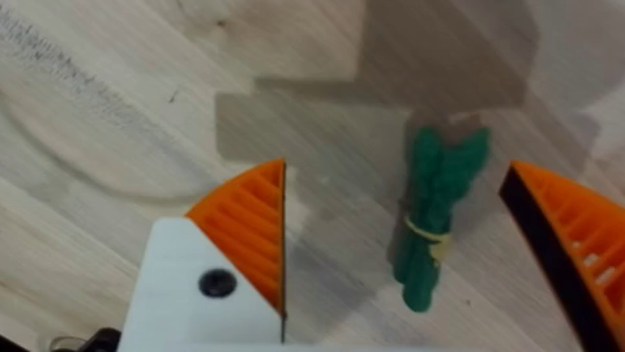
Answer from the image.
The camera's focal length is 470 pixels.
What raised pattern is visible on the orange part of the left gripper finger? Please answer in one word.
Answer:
Ridges
i need the depth for point (423, 117)
Answer:
229 mm or so.
From the camera, how far is point (279, 145)?
Answer:
About 235 mm from the camera.
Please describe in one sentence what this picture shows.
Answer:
The picture shows a green bundle, tied with a yellowish band and resembling asparagus, lying on a light wooden surface between the orange fingers of a gripper.
Tell me how far into the scene point (236, 161) sits, measured from the camera.
Answer:
Looks like 239 mm.
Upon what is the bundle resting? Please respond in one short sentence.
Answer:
The bundle is resting on a wooden surface.
